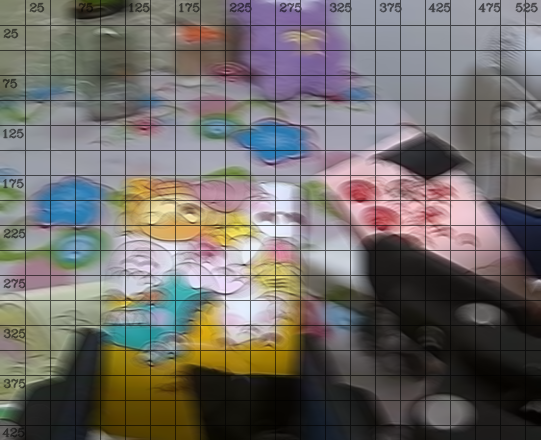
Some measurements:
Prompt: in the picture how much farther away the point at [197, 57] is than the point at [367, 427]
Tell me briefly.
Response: Around 20.1 inches deeper.

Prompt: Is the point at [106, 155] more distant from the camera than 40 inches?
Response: No.

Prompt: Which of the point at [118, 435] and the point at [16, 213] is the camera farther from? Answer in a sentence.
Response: The point at [16, 213] is farther.

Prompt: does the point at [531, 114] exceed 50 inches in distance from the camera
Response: No.

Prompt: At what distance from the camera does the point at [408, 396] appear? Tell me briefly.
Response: Approximately 11.3 inches.

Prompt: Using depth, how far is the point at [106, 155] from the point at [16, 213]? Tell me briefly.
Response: About 4.7 inches, straight-line.

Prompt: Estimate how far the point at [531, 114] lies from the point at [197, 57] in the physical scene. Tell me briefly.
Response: About 22.2 inches, straight-line.

